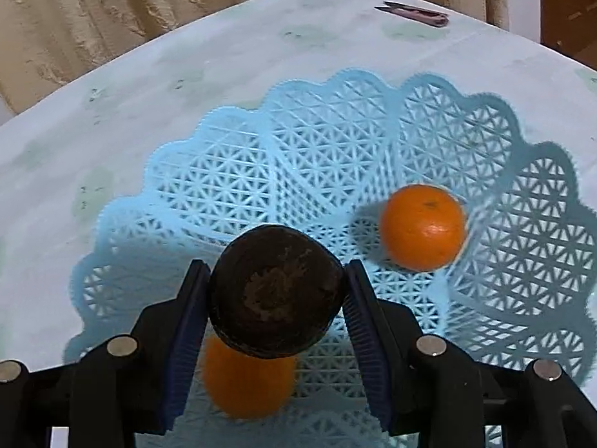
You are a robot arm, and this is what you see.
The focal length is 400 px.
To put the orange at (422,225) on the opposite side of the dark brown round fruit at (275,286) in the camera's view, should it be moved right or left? Left
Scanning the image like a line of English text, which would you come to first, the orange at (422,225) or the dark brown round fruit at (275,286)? The dark brown round fruit
